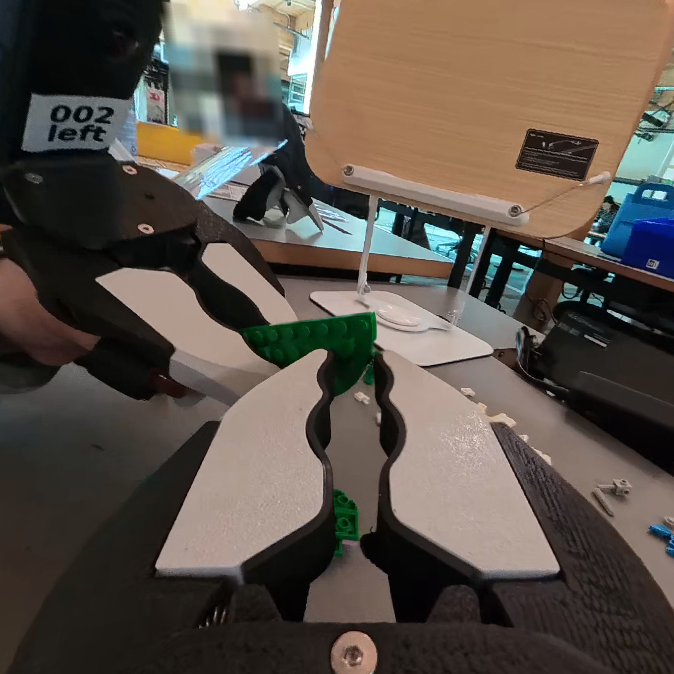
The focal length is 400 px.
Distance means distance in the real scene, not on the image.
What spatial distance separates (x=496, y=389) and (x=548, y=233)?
172 mm

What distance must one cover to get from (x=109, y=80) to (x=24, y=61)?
2.7 cm

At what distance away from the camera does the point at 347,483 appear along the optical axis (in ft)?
0.800

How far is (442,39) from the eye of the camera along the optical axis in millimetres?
461

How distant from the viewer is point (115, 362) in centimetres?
15.9

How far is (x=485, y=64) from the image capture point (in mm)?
445

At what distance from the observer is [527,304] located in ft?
9.328

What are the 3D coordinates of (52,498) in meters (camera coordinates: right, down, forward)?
(-0.142, 0.083, 0.200)

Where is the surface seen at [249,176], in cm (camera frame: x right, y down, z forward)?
(-25.8, -47.2, 129.7)

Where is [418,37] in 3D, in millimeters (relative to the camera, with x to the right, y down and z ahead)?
(92, -319, 470)

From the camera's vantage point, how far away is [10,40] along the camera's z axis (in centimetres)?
14.0

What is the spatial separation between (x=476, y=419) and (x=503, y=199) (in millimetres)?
410

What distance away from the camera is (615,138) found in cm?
40.3

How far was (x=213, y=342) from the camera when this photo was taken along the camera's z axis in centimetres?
15.4

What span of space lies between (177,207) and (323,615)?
19.6cm

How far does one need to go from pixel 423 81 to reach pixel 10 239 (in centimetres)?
45.1

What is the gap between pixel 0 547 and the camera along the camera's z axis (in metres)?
0.173
